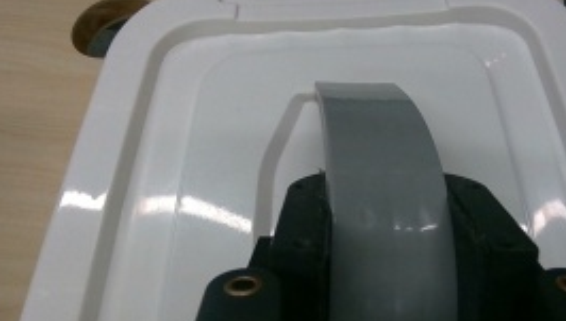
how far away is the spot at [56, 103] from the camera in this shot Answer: 0.258m.
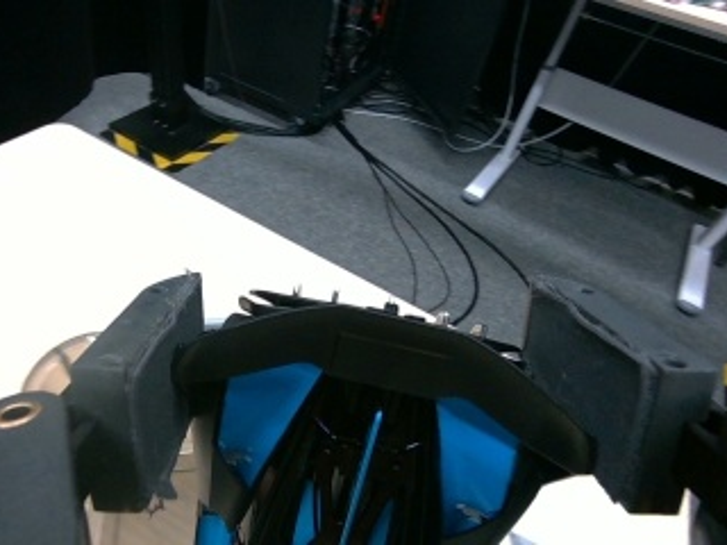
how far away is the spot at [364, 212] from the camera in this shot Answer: 1.585m.
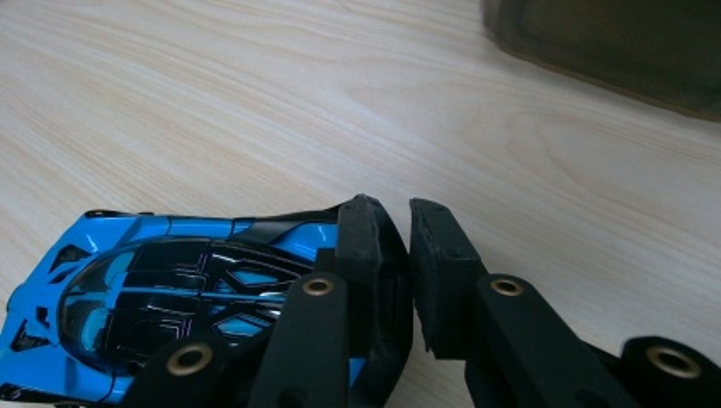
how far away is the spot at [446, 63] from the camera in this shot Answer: 0.180m.
